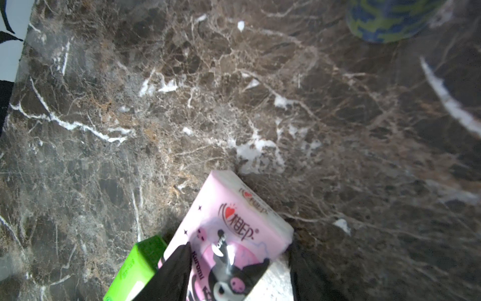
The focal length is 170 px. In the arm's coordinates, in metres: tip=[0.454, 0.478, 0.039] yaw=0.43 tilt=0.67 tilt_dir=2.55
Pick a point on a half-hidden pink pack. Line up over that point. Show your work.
Half-hidden pink pack: at (238, 234)
Going straight down, the gripper lands at: (239, 251)
Gap right in the image ≈ 0.005 m
Gap up in the image ≈ 0.012 m
Image right, in the arm's axes = (cos(yaw), sin(yaw)) = (cos(0.43), sin(0.43)) = (0.909, 0.417)
Image up, in the arm's axes = (-sin(yaw), cos(yaw)) = (-0.417, 0.909)
Move = gap right * image right + gap up * image up = 0.005 * (0.909, 0.417) + 0.012 * (-0.417, 0.909) = (0.000, 0.013) m
Target = tip + move = (0.454, 0.478) + (0.000, 0.013) = (0.454, 0.491) m
Distance to move = sqrt(0.000^2 + 0.013^2) = 0.013 m
Lined up already (within 0.02 m)? 0.013 < 0.02, so yes
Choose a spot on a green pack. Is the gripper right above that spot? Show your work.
Green pack: at (137, 271)
Going straight down, the gripper lands at: (239, 251)
Gap right in the image ≈ -0.067 m
Gap up in the image ≈ -0.019 m
Image right, in the arm's axes = (cos(yaw), sin(yaw)) = (cos(0.43), sin(0.43)) = (0.909, 0.417)
Image up, in the arm's axes = (-sin(yaw), cos(yaw)) = (-0.417, 0.909)
Move = gap right * image right + gap up * image up = -0.067 * (0.909, 0.417) + (-0.019) * (-0.417, 0.909) = (-0.053, -0.045) m
Target = tip + move = (0.454, 0.478) + (-0.053, -0.045) = (0.401, 0.433) m
Distance to move = sqrt((-0.053)^2 + (-0.045)^2) = 0.070 m
Lined up (within 0.02 m)? 0.070 >= 0.02, so no
